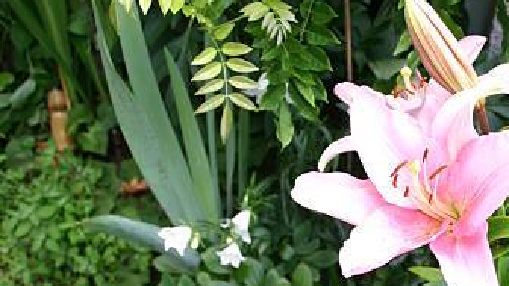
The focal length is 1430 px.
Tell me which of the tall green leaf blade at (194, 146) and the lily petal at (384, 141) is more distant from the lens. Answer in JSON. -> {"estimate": "tall green leaf blade"}
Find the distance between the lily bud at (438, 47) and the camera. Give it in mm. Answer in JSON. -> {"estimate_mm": 1041}
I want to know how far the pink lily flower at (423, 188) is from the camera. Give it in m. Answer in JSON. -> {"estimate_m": 1.040}
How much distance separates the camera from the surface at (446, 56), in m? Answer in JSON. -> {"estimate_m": 1.039}
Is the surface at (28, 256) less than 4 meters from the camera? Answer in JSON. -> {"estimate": true}
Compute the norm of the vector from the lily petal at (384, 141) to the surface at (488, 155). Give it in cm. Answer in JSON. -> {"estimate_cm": 8.5}
